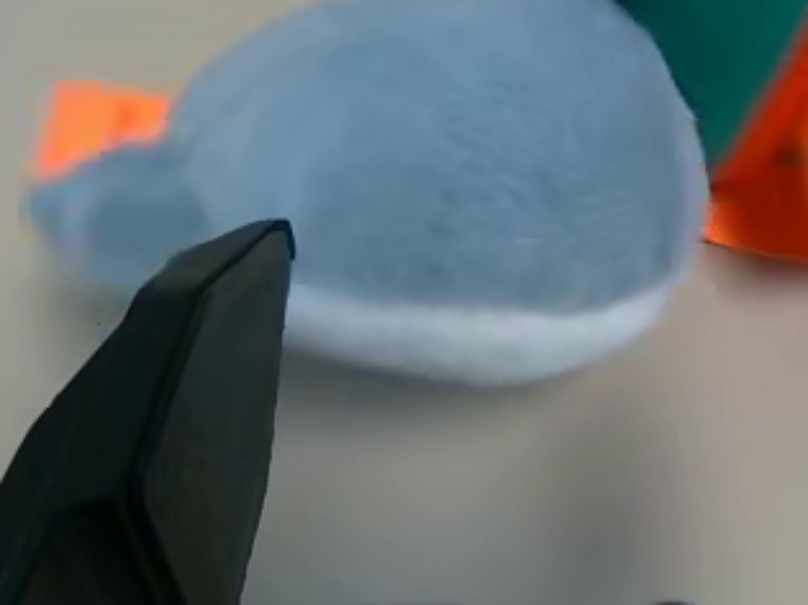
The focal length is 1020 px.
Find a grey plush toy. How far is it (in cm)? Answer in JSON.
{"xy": [424, 162], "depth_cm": 15.0}
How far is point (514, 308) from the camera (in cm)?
15.4
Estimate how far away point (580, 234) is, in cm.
15.6
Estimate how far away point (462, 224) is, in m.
0.150
